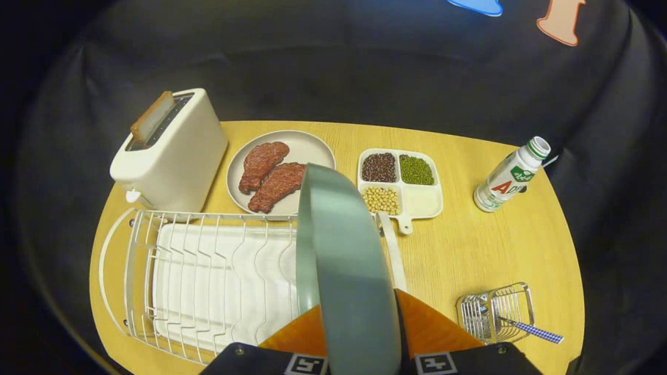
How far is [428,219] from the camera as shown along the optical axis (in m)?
0.39

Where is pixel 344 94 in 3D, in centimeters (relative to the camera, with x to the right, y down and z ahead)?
(2.0, -27.1, 56.9)

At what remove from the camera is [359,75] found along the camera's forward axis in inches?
20.44

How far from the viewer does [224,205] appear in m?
0.40

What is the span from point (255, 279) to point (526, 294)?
0.38 m

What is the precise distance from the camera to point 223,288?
30.2 centimetres

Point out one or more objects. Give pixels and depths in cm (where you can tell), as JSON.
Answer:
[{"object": "wire basket", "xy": [494, 312]}, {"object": "white dish rack", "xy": [191, 278], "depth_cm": 30.6}, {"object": "grey-green plate", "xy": [345, 278]}, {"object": "spoon", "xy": [530, 328]}]

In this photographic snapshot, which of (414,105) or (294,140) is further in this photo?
(414,105)

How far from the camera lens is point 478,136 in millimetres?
652

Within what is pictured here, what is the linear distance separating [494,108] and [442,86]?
18.8 cm

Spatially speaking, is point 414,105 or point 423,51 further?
point 414,105

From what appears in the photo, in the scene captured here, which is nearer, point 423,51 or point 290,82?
point 423,51

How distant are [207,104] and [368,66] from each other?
14.31 inches

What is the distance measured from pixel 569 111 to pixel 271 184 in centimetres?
92.9

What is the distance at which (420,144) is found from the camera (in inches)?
20.29

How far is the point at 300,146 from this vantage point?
0.48 m

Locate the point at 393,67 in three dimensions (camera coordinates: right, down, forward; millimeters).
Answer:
(128, -329, 490)

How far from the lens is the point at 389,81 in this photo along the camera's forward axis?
52.7cm
